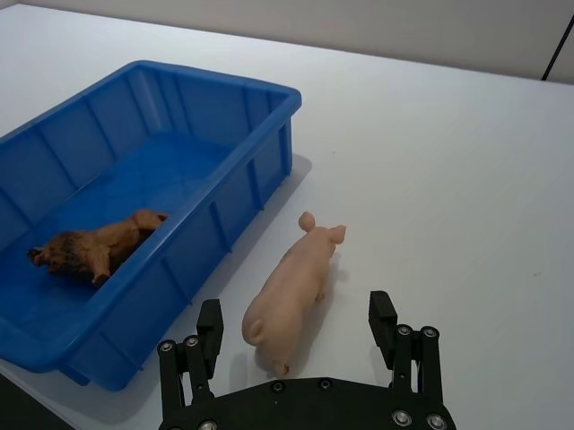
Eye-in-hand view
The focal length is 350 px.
Input: How far does the camera sit from the blue box at (216,85)?
Output: 30.2 cm
Input: Give the depth of the spot at pixel (45,116) relative to the camera.
Output: 26.9 cm
Input: Please report the distance between the lens and the pale pink pig doll at (291,290).
Output: 18.3 cm
Input: For the log: distance between the spot at pixel (45,116) and the pale pink pig doll at (291,290)?
Output: 23.7 cm
Input: Work out how far the white table at (466,179) is from the camera's viewpoint.
Output: 29.9 cm
